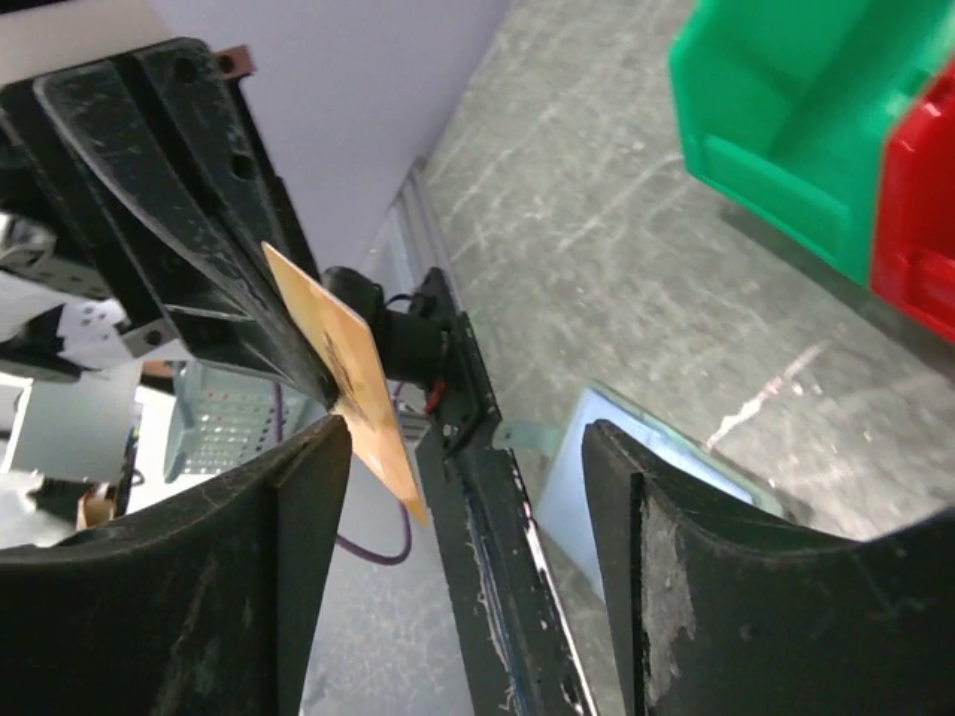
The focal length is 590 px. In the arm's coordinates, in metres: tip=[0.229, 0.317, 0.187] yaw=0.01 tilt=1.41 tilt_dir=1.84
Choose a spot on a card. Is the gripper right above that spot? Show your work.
Card: pixel (352, 375)
Going straight down, the gripper lands at: (845, 484)
Offset right in the image ≈ -0.020 m
Offset up in the image ≈ 0.013 m
Image right, in the arm's axes = (cos(yaw), sin(yaw)) = (cos(0.01), sin(0.01)) = (1.000, 0.010)
Image up, in the arm's axes = (-sin(yaw), cos(yaw)) = (-0.010, 1.000)
Move = offset right × image right + offset up × image up = -0.020 × (1.000, 0.010) + 0.013 × (-0.010, 1.000) = (-0.020, 0.013) m
New position = tip + move = (0.229, 0.317) + (-0.020, 0.013) = (0.209, 0.330) m
Distance to move = √((-0.020)² + 0.013²) = 0.024 m
Lined up (within 0.02 m)? 0.024 ≥ 0.02, so no
